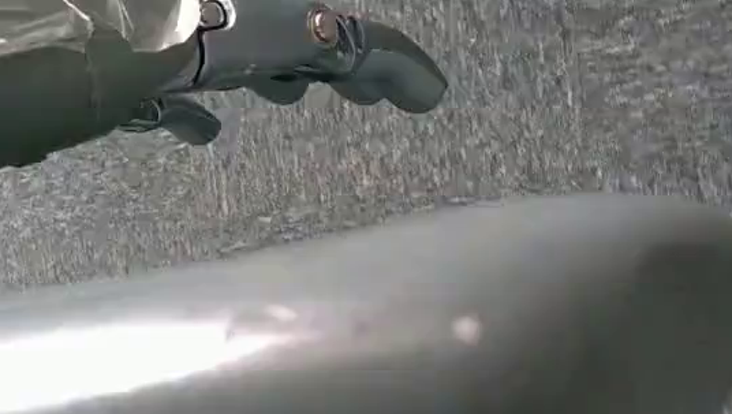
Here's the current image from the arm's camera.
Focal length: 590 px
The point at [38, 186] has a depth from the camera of 75 cm.
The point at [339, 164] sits 60 cm from the camera.
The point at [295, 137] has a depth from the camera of 62 cm.
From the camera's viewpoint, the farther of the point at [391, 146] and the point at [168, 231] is the point at [168, 231].
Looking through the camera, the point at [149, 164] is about 68 cm away.
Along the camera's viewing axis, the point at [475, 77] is 56 cm out.
